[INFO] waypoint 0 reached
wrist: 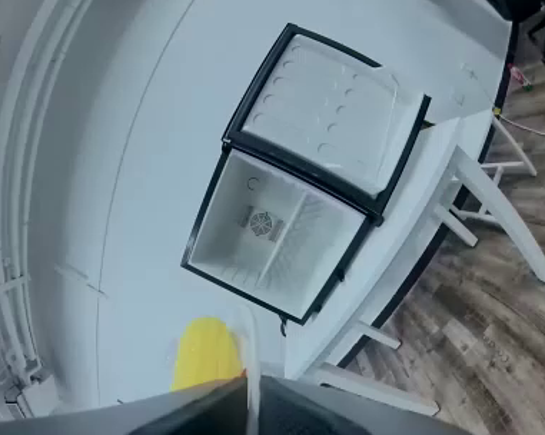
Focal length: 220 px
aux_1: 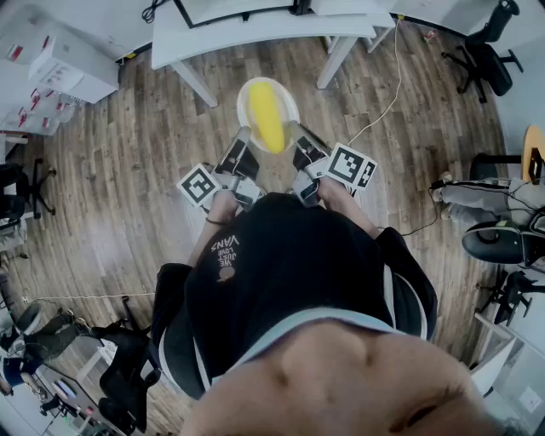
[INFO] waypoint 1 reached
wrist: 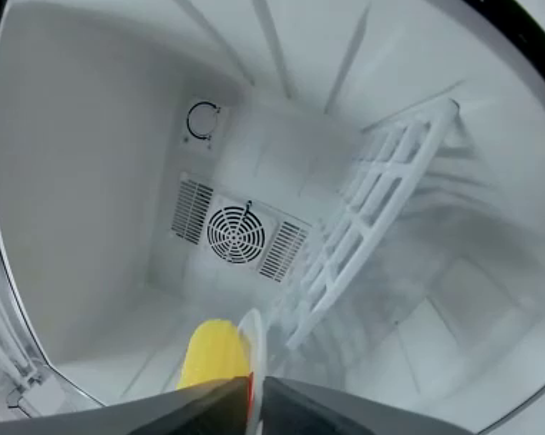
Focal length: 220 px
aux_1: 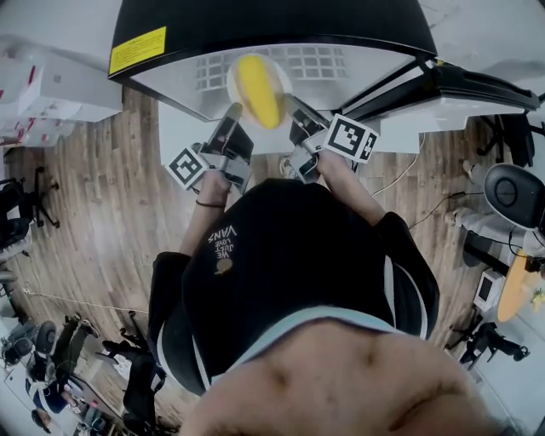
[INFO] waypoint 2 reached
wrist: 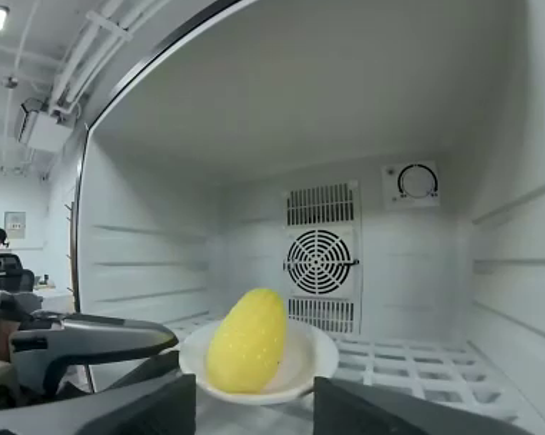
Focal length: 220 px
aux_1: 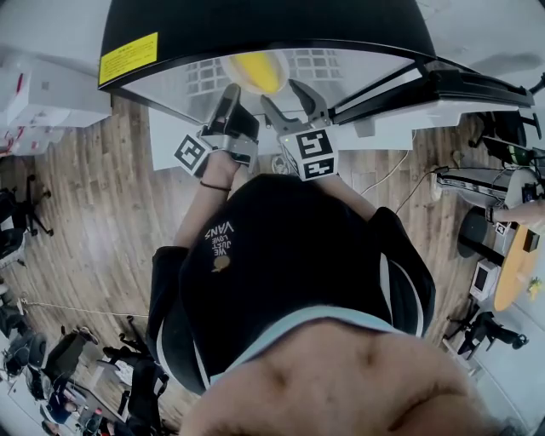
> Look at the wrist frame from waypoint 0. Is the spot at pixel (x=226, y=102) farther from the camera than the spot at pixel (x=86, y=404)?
No.
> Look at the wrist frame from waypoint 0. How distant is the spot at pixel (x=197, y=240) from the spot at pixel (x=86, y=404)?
Taking depth into account, the spot at pixel (x=86, y=404) and the spot at pixel (x=197, y=240) are 140.1 inches apart.
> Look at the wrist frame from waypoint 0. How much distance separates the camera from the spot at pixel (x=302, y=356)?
The range from the camera to the spot at pixel (x=302, y=356) is 22.7 inches.
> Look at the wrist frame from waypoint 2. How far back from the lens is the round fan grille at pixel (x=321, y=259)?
The round fan grille at pixel (x=321, y=259) sits 10.5 inches from the camera.
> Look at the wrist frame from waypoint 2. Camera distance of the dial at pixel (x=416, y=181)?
Measured from the camera, the dial at pixel (x=416, y=181) is 9.3 inches away.
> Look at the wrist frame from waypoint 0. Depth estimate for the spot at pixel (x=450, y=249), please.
Seen from the camera, the spot at pixel (x=450, y=249) lies at a depth of 43.7 inches.
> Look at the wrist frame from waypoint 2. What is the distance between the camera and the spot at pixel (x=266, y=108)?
Looking through the camera, the spot at pixel (x=266, y=108) is about 7.8 inches away.
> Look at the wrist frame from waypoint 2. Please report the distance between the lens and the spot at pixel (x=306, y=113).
Looking through the camera, the spot at pixel (x=306, y=113) is about 8.1 inches away.
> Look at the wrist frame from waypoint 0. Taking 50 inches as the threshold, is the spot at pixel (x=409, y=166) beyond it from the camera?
No.
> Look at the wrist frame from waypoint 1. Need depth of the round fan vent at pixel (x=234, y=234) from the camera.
From the lens, the round fan vent at pixel (x=234, y=234) is about 11.4 inches away.
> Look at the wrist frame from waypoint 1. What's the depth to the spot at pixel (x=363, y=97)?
The scene depth at the spot at pixel (x=363, y=97) is 5.2 inches.
